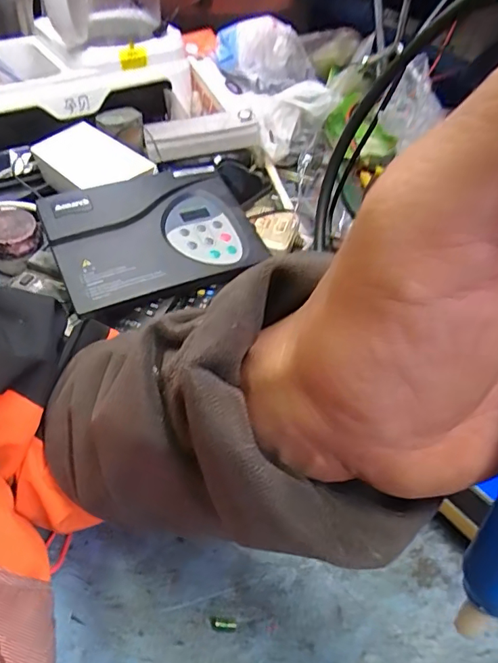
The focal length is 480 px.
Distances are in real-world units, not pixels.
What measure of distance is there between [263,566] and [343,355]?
26.7 centimetres

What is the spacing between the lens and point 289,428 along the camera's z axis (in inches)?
5.51

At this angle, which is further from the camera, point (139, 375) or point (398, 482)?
point (139, 375)

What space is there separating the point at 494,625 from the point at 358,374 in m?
0.30

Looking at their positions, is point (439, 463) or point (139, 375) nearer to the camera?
point (439, 463)

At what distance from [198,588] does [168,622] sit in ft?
0.10

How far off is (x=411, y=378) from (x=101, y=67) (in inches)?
26.42

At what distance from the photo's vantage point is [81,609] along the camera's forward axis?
287mm

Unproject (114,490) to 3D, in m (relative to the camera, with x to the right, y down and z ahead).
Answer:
(-0.065, 0.077, 0.215)

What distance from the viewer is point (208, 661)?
276mm

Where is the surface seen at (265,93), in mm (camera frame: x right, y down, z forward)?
(17, -314, 687)

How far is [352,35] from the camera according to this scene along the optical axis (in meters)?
0.66

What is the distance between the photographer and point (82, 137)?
59.8cm

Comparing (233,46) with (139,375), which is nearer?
(139,375)

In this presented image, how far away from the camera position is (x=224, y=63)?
69.3 cm

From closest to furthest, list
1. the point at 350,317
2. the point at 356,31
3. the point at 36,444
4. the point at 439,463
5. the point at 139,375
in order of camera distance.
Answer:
1. the point at 350,317
2. the point at 439,463
3. the point at 139,375
4. the point at 36,444
5. the point at 356,31

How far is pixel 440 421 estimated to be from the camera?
119mm

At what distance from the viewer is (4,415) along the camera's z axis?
0.24m

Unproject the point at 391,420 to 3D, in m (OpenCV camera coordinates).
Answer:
(0.034, 0.022, 0.118)

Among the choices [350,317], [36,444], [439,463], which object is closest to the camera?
[350,317]

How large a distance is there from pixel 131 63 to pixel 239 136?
0.17m

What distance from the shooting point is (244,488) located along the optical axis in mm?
136

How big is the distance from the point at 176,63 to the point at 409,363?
710mm
